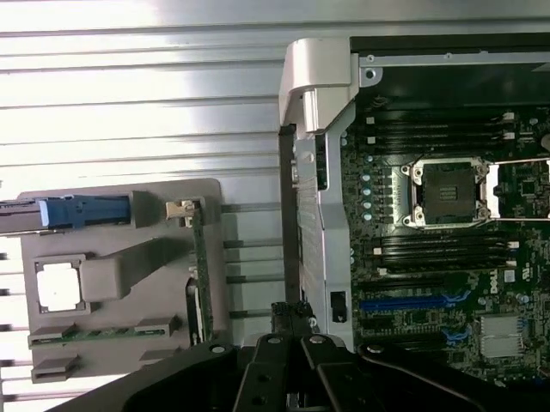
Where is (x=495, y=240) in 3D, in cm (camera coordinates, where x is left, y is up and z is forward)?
(-24.0, -3.3, 36.3)

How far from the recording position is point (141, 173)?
37.3 centimetres

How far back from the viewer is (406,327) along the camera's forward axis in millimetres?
367

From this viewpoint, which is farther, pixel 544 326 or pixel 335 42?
pixel 544 326

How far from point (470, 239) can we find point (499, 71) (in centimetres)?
19.0

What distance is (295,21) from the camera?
14.60 inches

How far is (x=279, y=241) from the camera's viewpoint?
0.378 meters

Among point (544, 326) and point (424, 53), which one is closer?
point (424, 53)

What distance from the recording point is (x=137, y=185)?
36.8cm

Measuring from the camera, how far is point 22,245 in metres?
0.364

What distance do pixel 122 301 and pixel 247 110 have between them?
0.252 meters

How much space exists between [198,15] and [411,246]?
343 mm

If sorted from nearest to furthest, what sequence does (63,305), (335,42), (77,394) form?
(335,42)
(63,305)
(77,394)

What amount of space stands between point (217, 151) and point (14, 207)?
0.200 metres

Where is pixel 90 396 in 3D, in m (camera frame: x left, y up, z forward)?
(0.042, -0.043, 0.076)

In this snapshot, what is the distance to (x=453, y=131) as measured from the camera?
359 millimetres

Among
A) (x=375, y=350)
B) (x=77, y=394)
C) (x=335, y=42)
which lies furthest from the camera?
(x=77, y=394)

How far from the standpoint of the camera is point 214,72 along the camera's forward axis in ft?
1.219

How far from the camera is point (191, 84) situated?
1.217 ft

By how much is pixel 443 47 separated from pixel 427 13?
216 mm

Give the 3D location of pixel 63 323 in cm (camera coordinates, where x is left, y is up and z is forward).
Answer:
(23.0, -12.4, 36.5)

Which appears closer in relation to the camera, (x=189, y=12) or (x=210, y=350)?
(x=210, y=350)

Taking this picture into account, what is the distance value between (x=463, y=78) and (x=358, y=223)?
16.7 cm
